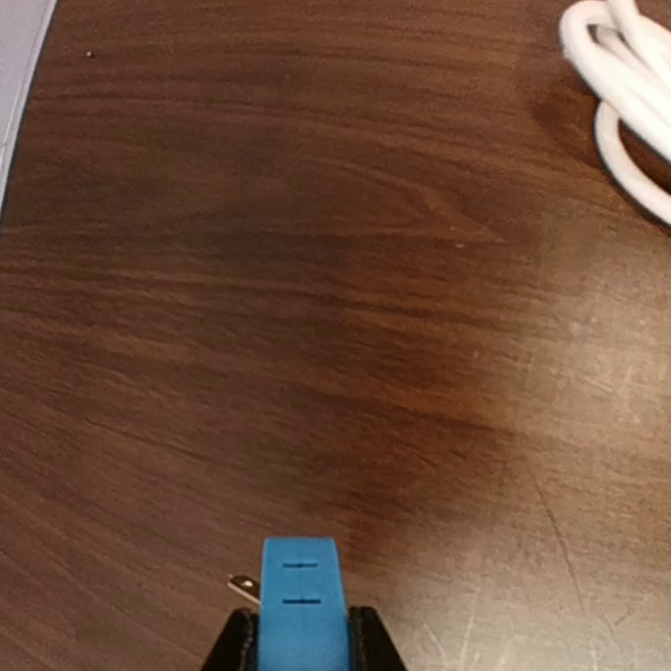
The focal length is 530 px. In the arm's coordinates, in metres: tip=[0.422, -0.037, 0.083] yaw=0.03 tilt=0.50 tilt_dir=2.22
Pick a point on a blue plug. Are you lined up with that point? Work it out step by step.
Blue plug: at (300, 601)
Going straight down, the gripper lands at: (303, 631)
Error right in the picture ≈ -0.002 m
Error up in the picture ≈ 0.006 m
Picture right, in the arm's axes = (cos(yaw), sin(yaw)) = (cos(0.03), sin(0.03)) = (1.000, 0.030)
Picture up, in the arm's axes = (-sin(yaw), cos(yaw)) = (-0.030, 1.000)
Move = error right × picture right + error up × picture up = -0.002 × (1.000, 0.030) + 0.006 × (-0.030, 1.000) = (-0.002, 0.006) m
New position = tip + move = (0.422, -0.037) + (-0.002, 0.006) = (0.420, -0.031) m
Distance to move = √((-0.002)² + 0.006²) = 0.006 m
Lined up (within 0.02 m)? 0.006 < 0.02, so yes
